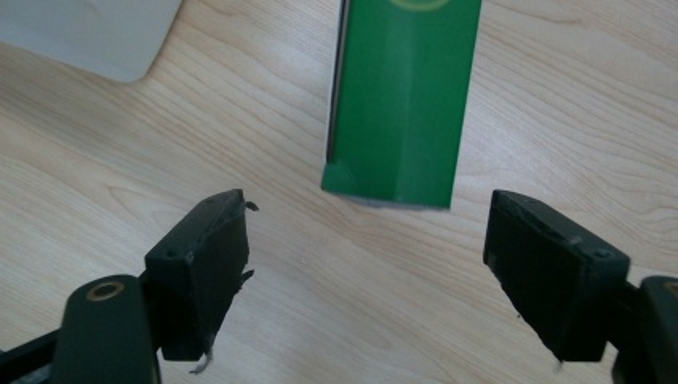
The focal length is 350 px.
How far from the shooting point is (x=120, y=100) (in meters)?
0.21

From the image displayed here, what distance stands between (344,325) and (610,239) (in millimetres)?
174

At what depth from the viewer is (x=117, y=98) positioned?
208mm

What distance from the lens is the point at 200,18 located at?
0.20 m

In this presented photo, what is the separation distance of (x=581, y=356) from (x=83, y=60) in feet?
0.88

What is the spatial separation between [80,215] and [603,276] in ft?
0.84

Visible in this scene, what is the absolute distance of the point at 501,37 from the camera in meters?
0.20

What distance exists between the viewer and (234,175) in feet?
0.69

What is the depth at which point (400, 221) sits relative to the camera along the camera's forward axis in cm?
21.3

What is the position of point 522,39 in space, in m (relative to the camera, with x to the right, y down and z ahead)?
(0.109, -0.091, 0.205)

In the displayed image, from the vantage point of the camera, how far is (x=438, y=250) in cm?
21.5

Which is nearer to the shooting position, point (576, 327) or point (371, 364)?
point (576, 327)

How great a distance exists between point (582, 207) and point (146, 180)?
0.882 ft

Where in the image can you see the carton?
(403, 96)

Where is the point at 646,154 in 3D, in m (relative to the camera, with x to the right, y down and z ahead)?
(0.188, -0.023, 0.210)

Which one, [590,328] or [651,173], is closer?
[590,328]

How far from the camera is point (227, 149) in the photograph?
21.1 centimetres

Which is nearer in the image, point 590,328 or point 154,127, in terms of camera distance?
point 590,328
